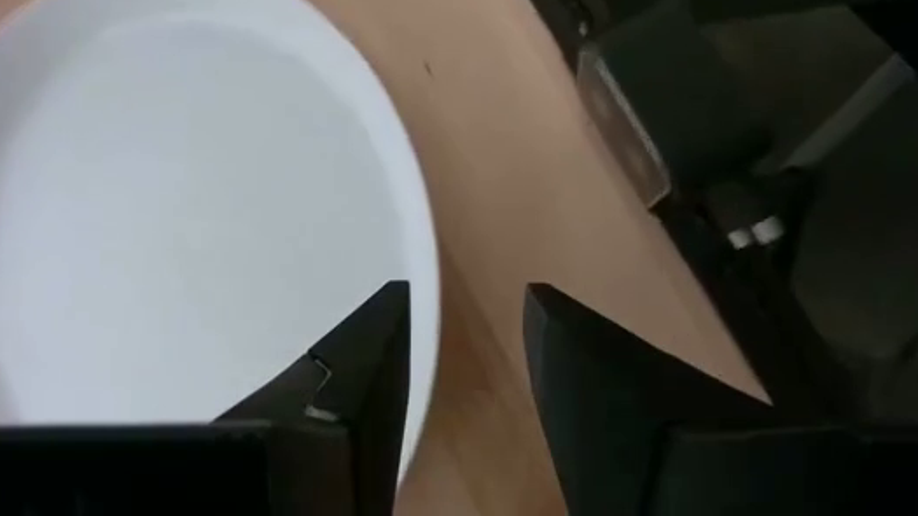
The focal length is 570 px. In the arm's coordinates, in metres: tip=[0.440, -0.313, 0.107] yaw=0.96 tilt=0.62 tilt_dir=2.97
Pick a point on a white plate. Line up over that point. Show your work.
White plate: at (163, 209)
Spot straight below the gripper: (522, 313)
Gap right in the image ≈ -0.149 m
Gap up in the image ≈ 0.045 m
Image right, in the arm's axes = (cos(yaw), sin(yaw)) = (cos(0.96), sin(0.96)) = (0.574, 0.819)
Image up, in the arm's axes = (-sin(yaw), cos(yaw)) = (-0.819, 0.574)
Move = gap right × image right + gap up × image up = -0.149 × (0.574, 0.819) + 0.045 × (-0.819, 0.574) = (-0.122, -0.096) m
Goal = tip + move = (0.440, -0.313) + (-0.122, -0.096) = (0.318, -0.409) m
Length of the move = √((-0.122)² + (-0.096)²) = 0.155 m
Lined up before moving (within 0.02 m)? 0.155 ≥ 0.02, so no
